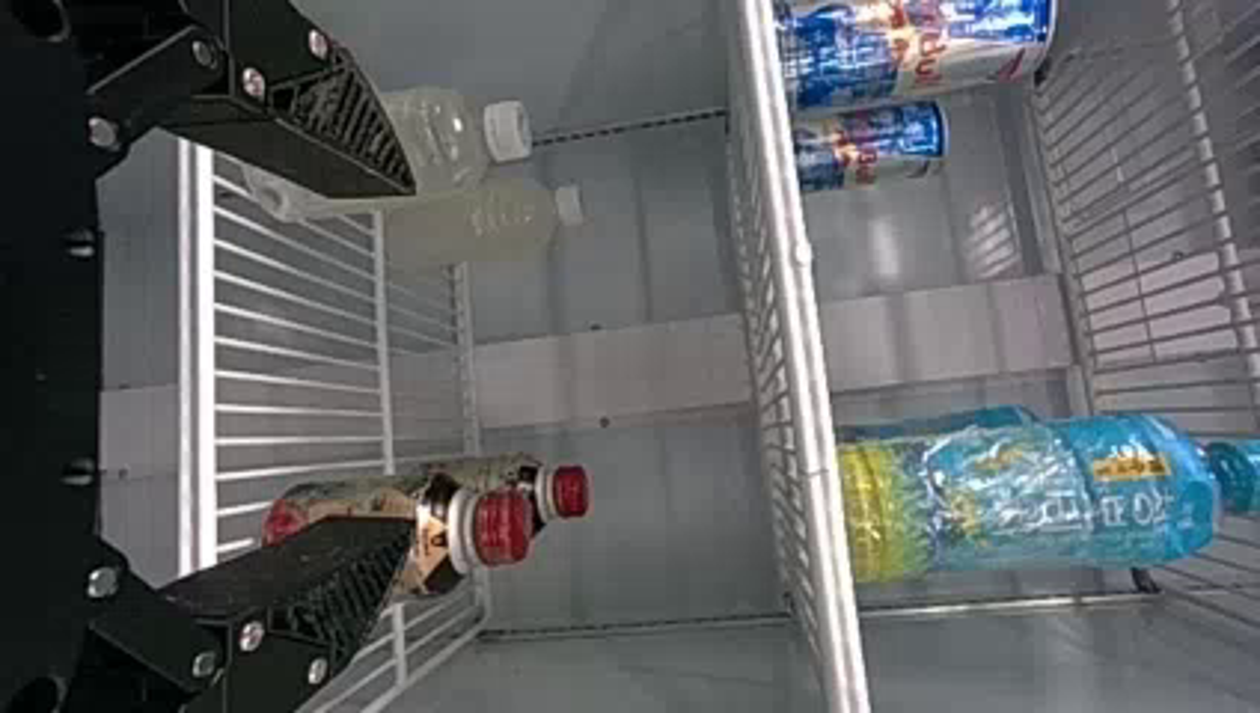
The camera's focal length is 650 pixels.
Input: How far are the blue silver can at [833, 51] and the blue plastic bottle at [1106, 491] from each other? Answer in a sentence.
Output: The distance of the blue silver can at [833, 51] from the blue plastic bottle at [1106, 491] is about 0.233 m.
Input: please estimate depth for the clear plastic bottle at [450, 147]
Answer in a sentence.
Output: The clear plastic bottle at [450, 147] is at a depth of 0.345 m.
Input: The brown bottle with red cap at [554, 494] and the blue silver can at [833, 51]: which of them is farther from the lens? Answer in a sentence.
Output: Of the pair the brown bottle with red cap at [554, 494] and the blue silver can at [833, 51], the one farther out is the brown bottle with red cap.
